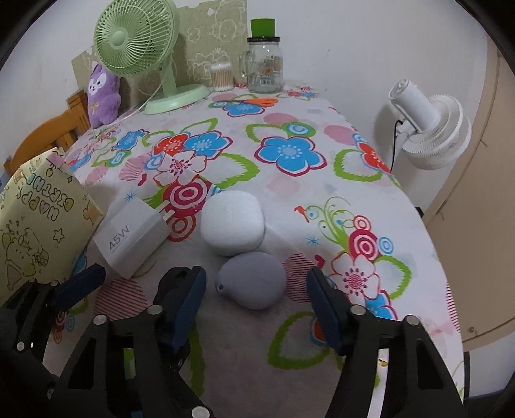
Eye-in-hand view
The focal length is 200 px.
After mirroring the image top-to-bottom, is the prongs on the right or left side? left
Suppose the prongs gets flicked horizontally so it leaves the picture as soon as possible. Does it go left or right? left
